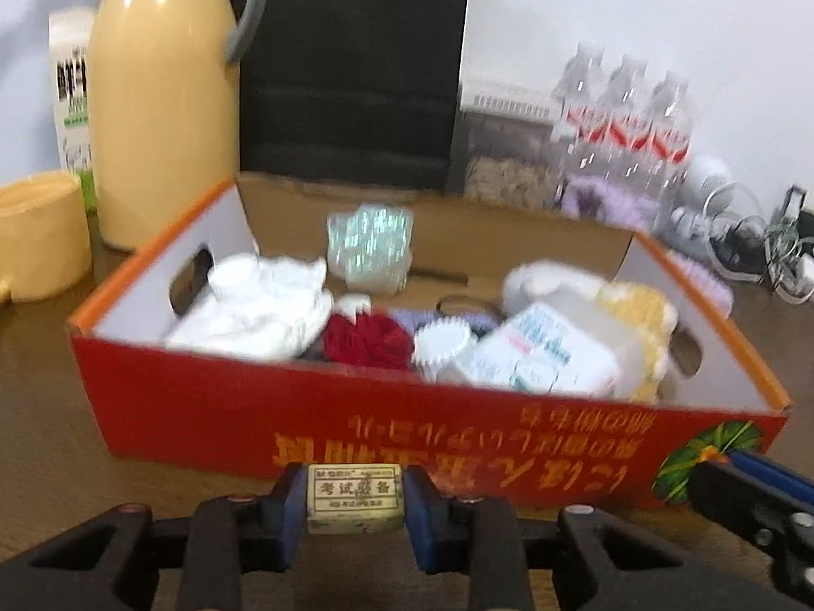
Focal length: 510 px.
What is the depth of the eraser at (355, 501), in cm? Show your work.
True span ≈ 1.9 cm
Opposite edges: (355, 464), (355, 533)
Apparent span = 533 - 464 = 69 px
Depth = focal length * true span / apparent span = 510 * 1.9 / 69 = 14.0 cm
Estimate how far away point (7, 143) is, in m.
0.621
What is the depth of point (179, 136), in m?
0.371
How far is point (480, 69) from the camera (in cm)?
54.3
